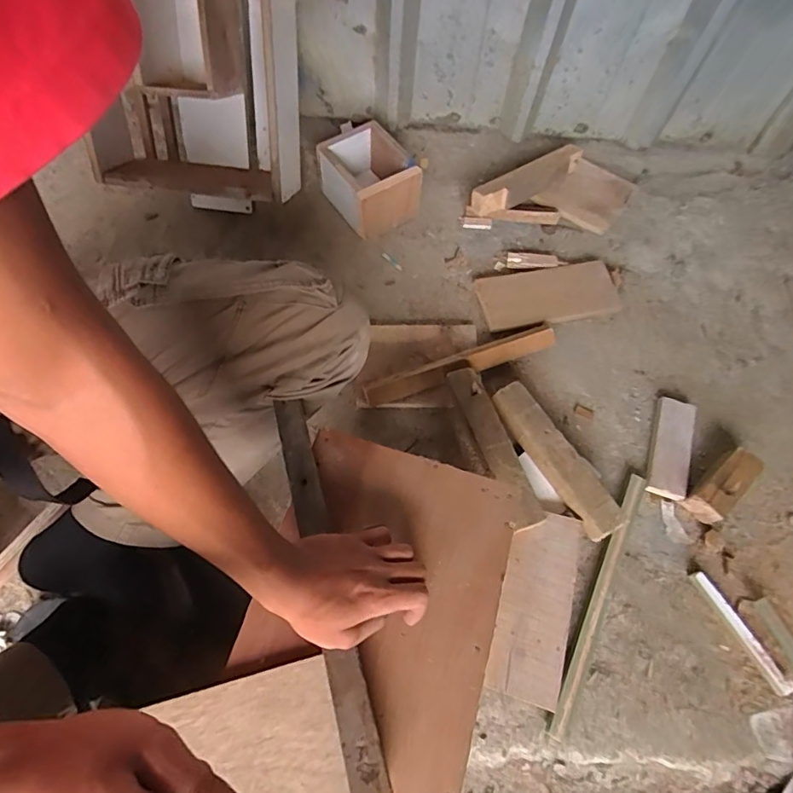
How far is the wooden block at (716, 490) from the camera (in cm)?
70.5
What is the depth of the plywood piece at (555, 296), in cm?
84.9
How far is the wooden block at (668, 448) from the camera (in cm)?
73.5
